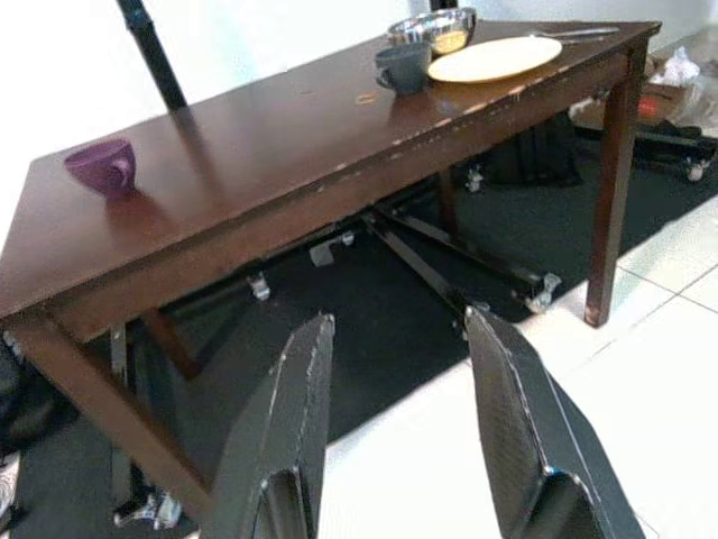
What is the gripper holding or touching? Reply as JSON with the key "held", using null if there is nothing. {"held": null}
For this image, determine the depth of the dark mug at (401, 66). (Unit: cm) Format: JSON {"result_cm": 67.3}
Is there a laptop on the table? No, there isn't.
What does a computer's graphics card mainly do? It processes and produces the images that are shown on the screen.
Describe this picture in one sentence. A gripper's two dark jaws point towards a worn brown table with cups, a metal bowl and a pale yellow plate on it, standing over a dark mat and a light tiled floor.
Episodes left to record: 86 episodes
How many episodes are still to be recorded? There are 86 episodes left to record.
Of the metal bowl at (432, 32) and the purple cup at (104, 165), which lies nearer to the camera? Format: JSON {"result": "purple cup"}
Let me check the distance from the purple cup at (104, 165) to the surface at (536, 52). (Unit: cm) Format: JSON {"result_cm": 63.5}
